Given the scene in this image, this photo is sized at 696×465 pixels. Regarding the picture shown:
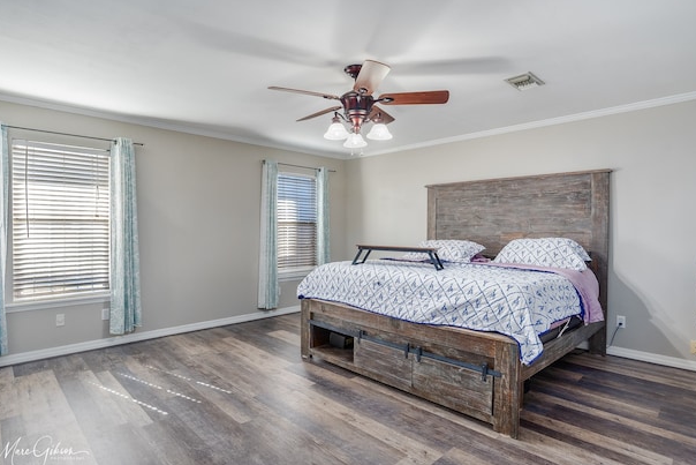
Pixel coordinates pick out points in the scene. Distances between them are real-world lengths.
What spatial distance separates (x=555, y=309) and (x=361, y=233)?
3687mm

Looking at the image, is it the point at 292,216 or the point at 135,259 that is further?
the point at 292,216

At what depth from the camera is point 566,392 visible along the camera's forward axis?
2.96 m

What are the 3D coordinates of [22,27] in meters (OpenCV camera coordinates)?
(-1.89, -1.19, 2.24)

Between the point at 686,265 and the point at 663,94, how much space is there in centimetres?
149

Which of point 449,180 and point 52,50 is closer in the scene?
point 52,50

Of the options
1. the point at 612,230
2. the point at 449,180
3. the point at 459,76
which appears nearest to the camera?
the point at 459,76

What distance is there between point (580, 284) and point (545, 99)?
1642 mm

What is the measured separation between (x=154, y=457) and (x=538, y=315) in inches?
93.5

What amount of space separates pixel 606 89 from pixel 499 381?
8.41 ft

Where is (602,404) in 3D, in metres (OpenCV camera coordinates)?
(1.78, 1.21, 2.77)

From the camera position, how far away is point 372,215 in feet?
19.6

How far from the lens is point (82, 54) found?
8.56 feet

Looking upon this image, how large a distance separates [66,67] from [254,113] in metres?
1.58

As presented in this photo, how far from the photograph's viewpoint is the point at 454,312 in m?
2.60

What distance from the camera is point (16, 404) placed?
270 cm

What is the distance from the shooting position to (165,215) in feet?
14.5

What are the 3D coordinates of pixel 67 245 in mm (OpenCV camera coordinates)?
(-2739, 124, 3765)

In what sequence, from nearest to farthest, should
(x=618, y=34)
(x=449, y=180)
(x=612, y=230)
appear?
(x=618, y=34), (x=612, y=230), (x=449, y=180)

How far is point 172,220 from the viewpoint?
4466 mm

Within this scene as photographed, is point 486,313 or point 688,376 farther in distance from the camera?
point 688,376

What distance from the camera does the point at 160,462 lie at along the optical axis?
2.06m

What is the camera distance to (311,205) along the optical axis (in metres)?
5.93
